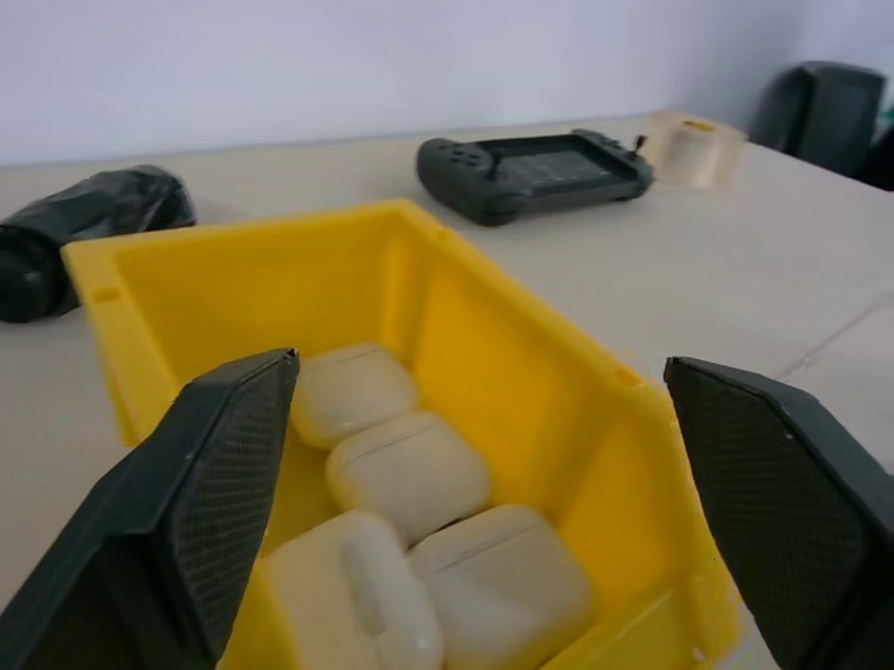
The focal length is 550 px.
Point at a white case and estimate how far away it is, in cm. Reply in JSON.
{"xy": [408, 471], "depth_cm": 20.9}
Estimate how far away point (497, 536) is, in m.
0.193
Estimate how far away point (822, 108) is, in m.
0.905
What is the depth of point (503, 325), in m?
0.204
